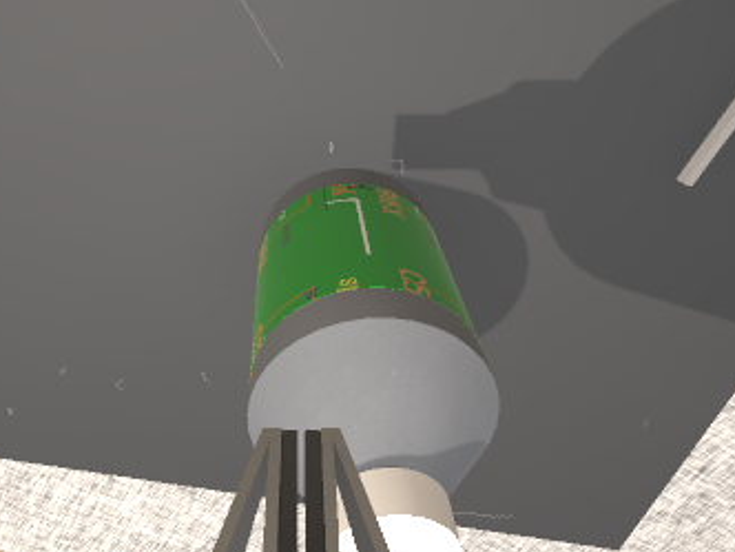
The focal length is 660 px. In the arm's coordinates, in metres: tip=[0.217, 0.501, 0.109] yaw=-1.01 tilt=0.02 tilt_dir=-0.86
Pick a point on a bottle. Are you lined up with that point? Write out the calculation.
Bottle: pixel (373, 358)
Spot straight below the gripper: (293, 96)
Offset right in the image ≈ 0.018 m
Offset up in the image ≈ -0.034 m
Image right, in the arm's axes = (cos(yaw), sin(yaw)) = (cos(-1.01), sin(-1.01)) = (0.532, -0.847)
Image up, in the arm's axes = (-sin(yaw), cos(yaw)) = (0.847, 0.532)
Move = offset right · image right + offset up · image up = 0.018 · (0.532, -0.847) + (-0.034) · (0.847, 0.532) = (-0.019, -0.033) m
New position = tip + move = (0.217, 0.501) + (-0.019, -0.033) = (0.198, 0.468) m
Distance to move = √((-0.019)² + (-0.033)²) = 0.038 m
Lined up (within 0.02 m)? 0.038 ≥ 0.02, so no
